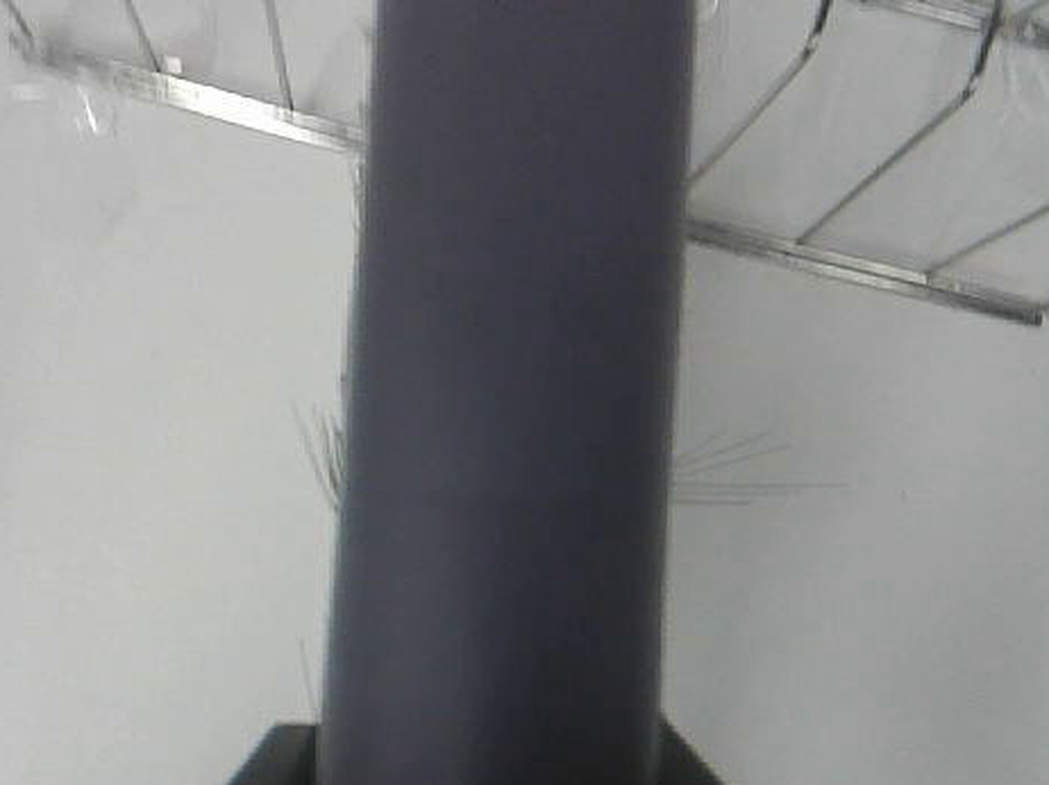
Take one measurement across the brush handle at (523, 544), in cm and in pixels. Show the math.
True size ≈ 2.8 cm
Endpoints: (338, 535), (660, 552)
Apparent size = √((660 - 338)² + (552 - 535)²) = 322 px
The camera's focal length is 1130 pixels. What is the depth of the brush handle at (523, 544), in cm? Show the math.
Distance from the camera = focal length · true size / apparent size = 1130 · 2.8 / 322 = 9.8 cm
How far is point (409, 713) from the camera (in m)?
0.092
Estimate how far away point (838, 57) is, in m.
0.333
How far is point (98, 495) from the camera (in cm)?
31.7
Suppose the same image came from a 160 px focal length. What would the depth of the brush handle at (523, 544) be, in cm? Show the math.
Distance from the camera = focal length · true size / apparent size = 160 · 2.8 / 322 = 1.4 cm
